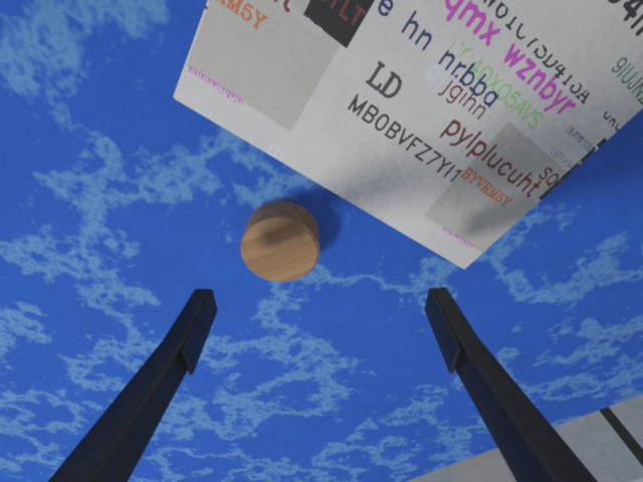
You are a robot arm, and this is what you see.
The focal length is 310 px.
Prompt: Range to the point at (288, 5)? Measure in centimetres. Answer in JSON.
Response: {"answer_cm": 10.5}

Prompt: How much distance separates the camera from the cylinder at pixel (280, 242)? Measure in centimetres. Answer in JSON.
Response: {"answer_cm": 15.1}

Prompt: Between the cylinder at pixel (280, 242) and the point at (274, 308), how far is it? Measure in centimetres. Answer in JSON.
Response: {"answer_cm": 6.9}

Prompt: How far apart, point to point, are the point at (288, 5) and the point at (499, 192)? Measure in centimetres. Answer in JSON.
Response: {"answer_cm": 11.7}

